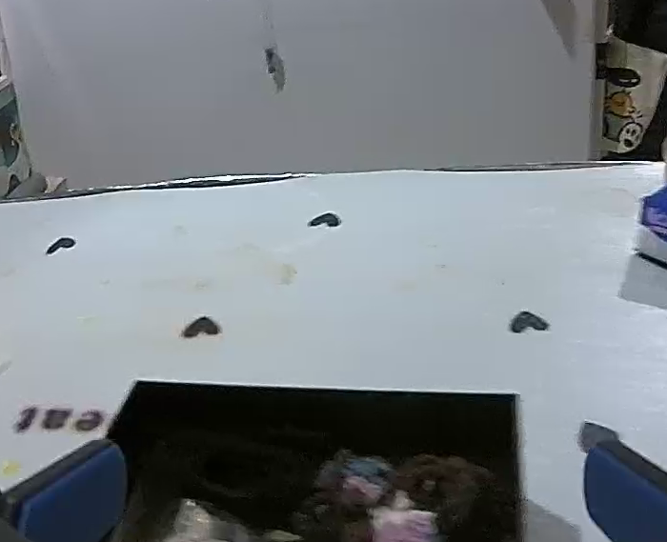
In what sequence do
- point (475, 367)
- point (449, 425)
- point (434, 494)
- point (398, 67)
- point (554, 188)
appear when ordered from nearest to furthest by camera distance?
point (434, 494)
point (449, 425)
point (475, 367)
point (554, 188)
point (398, 67)

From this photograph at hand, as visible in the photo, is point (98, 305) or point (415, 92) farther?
point (415, 92)

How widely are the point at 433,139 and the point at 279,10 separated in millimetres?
376

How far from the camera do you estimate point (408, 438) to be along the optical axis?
34.7cm

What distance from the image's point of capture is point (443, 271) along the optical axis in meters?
0.553

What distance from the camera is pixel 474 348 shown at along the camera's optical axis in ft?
1.538

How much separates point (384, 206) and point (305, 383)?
0.247 metres

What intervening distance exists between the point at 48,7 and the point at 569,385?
49.06 inches

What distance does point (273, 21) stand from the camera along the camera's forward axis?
1.240 m

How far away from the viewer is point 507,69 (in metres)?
1.238

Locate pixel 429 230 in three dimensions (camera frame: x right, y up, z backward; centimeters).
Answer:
(8.2, 3.5, -60.8)

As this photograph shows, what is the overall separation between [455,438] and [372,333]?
16.4cm

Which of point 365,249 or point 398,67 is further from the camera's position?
point 398,67

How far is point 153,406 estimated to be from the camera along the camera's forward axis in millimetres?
365

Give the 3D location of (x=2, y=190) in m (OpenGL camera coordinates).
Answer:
(-0.668, 0.160, -1.313)

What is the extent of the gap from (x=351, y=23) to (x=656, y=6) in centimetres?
58.3

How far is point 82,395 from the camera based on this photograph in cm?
46.9

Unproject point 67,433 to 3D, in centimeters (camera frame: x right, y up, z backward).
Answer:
(-17.6, -10.7, -43.5)

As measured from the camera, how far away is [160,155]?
139.9cm

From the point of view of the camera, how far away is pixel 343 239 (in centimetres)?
61.1

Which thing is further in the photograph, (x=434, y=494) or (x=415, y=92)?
(x=415, y=92)

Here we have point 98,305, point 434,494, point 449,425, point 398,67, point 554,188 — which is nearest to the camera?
point 434,494

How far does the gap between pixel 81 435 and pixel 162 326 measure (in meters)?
0.122
